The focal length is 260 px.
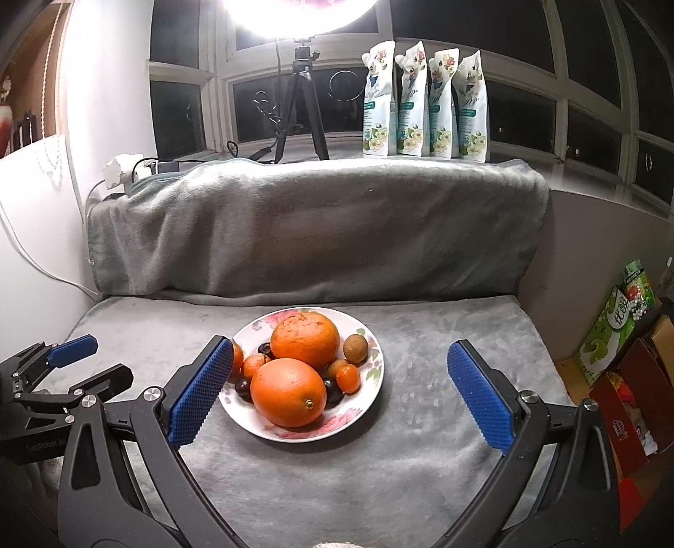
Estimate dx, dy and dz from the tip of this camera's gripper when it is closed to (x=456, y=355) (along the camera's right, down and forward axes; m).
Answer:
(0.052, 0.004, -0.026)

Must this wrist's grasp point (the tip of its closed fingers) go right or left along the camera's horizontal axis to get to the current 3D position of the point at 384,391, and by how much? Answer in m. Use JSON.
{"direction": "right", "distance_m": 0.047}

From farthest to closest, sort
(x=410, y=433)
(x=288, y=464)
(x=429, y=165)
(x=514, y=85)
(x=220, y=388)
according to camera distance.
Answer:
(x=514, y=85) > (x=429, y=165) > (x=410, y=433) > (x=288, y=464) > (x=220, y=388)

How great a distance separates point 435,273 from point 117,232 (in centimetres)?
55.7

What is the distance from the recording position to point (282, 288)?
388 mm

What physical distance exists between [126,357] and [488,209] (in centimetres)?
56.8

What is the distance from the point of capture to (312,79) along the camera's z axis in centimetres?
32.6

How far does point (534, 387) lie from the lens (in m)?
0.212

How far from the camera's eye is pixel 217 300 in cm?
39.7

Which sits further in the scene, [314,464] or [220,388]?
[314,464]

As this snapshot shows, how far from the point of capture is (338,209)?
12.47 inches

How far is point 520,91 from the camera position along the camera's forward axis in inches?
30.09

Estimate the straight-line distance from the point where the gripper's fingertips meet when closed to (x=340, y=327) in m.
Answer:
0.183

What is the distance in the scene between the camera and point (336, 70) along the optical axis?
2.749ft

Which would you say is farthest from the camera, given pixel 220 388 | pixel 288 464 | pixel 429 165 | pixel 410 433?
pixel 429 165

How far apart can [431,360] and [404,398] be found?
2.38 inches

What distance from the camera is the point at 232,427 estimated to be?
0.698 ft

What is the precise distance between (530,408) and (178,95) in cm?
115.6

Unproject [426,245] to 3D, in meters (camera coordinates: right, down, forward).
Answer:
(0.116, -0.028, 0.332)

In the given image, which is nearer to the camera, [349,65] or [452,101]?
[452,101]

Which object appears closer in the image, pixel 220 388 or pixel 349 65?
pixel 220 388

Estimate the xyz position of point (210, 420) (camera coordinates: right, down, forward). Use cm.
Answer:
(-13.8, 16.6, 21.7)

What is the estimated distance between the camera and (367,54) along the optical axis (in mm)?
393

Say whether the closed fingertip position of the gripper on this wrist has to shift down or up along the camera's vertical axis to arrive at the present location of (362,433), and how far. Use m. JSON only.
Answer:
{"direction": "down", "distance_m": 0.122}

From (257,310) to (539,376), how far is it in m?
0.401

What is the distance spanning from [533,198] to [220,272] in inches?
18.70

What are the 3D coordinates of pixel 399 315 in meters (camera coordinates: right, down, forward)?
(0.083, 0.068, 0.350)
